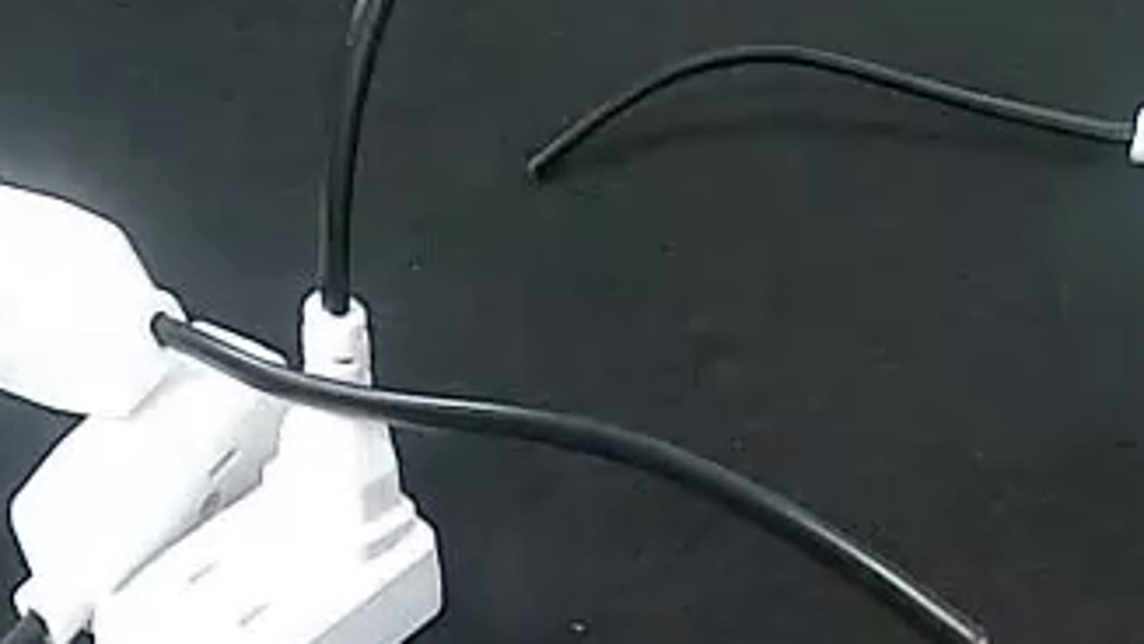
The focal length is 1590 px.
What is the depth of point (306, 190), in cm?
32.8
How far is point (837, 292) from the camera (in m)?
0.308
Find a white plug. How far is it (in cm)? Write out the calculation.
Pixel: (127, 481)
Edge pixels: (82, 427), (176, 540)
Apparent size = √((176 - 82)² + (540 - 427)²) = 147 px
True size ≈ 2.3 cm
Distance = focal length · true size / apparent size = 1590 · 2.3 / 147 = 24.9 cm
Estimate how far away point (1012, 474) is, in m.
0.280
